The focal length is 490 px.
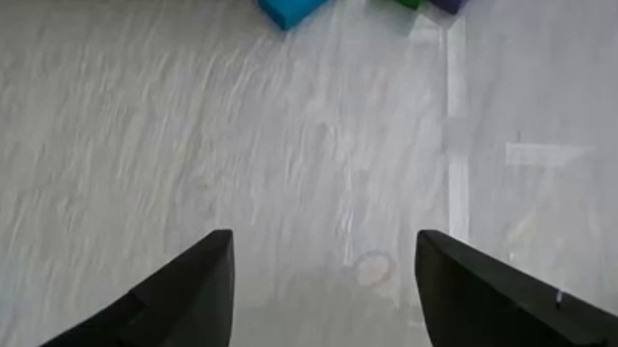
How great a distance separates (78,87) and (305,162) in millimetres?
133

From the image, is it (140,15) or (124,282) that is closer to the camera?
(124,282)

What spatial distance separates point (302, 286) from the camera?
0.782 ft

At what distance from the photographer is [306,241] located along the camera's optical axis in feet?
0.800

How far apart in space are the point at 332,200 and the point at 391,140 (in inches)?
1.69

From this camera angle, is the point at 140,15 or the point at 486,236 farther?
the point at 140,15

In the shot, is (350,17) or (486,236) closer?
(486,236)

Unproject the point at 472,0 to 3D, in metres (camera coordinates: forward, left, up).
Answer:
(0.272, -0.087, 0.093)

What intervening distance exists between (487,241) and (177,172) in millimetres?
157

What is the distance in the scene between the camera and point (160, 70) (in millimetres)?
267

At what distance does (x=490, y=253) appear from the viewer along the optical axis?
24.0 centimetres

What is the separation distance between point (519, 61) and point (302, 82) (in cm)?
11.2

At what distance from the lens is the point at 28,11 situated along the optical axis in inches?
10.96

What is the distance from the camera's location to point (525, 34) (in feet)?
0.873

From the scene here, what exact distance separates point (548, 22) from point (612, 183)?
8.9 cm

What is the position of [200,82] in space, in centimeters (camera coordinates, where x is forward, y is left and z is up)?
(26.5, 5.9, 4.9)

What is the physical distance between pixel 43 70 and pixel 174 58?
0.076 meters

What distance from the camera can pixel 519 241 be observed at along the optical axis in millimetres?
241

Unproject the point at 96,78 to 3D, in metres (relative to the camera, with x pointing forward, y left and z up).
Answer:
(0.267, 0.118, 0.053)

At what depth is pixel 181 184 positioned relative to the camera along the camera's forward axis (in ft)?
0.827

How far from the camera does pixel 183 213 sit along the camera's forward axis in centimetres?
24.8
